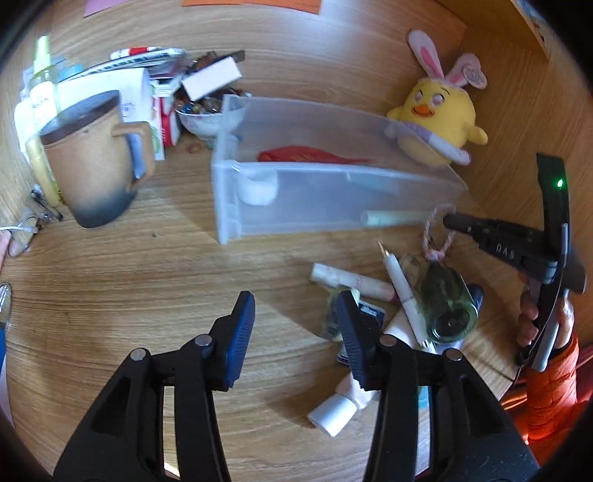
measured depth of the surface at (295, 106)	247 mm
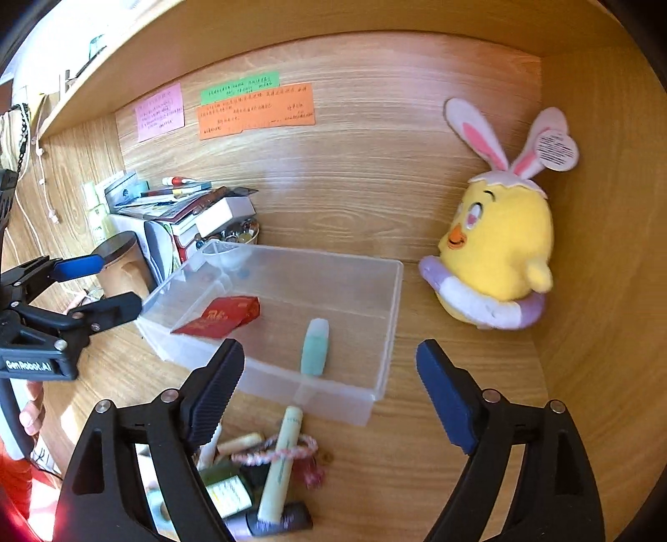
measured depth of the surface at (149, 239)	318 mm
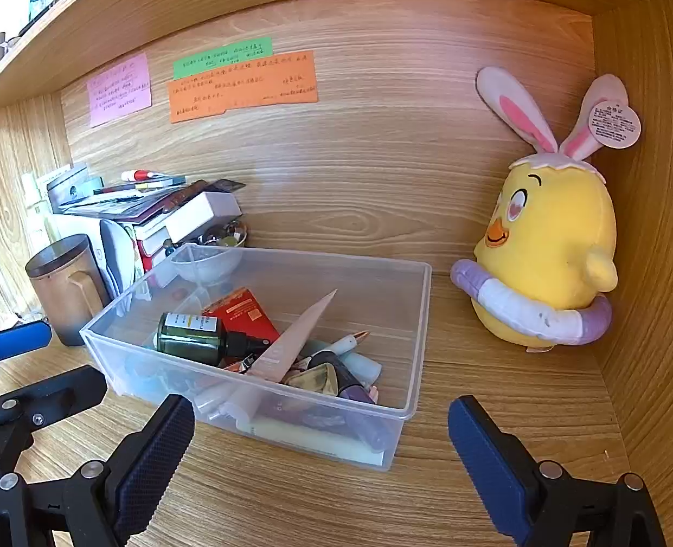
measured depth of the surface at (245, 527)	156 mm
